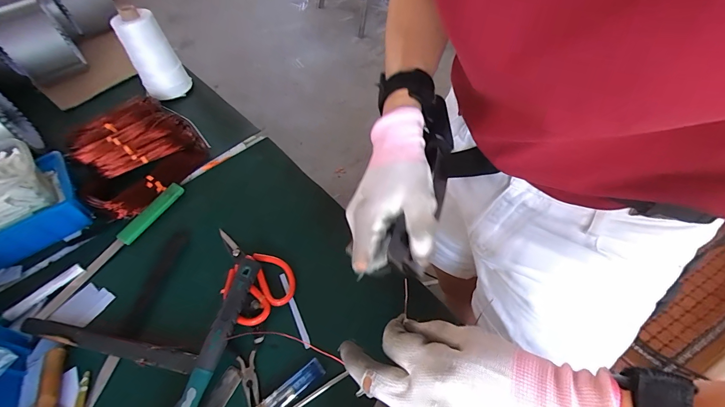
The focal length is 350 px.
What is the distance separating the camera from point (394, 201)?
0.287 meters

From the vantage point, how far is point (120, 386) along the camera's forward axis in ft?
1.339

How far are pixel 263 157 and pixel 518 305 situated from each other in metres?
0.467

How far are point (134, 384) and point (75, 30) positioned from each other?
1014mm

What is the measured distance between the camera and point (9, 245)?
475 mm

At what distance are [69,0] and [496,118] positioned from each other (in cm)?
117.6

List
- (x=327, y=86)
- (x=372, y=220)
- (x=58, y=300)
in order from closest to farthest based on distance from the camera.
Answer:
(x=372, y=220) → (x=58, y=300) → (x=327, y=86)

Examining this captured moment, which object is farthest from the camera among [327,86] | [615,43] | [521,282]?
[327,86]

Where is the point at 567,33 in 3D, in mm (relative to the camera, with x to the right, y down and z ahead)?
(103, -85, 174)

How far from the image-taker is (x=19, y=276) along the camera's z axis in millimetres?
500

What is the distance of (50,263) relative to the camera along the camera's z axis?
0.501m

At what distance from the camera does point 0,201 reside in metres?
0.458

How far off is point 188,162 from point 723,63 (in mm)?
648

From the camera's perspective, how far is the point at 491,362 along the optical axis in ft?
0.706

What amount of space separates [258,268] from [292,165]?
0.200 metres

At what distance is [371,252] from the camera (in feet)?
0.908

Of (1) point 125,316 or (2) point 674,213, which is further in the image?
(1) point 125,316

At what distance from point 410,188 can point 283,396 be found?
0.925 feet

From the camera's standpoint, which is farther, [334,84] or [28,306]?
[334,84]

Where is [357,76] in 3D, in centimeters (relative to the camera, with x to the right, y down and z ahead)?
(-3.1, -78.7, 215.7)

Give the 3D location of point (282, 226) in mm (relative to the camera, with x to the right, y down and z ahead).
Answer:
(-122, 36, 532)

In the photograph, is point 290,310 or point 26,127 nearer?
point 290,310

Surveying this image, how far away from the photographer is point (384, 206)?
11.22 inches
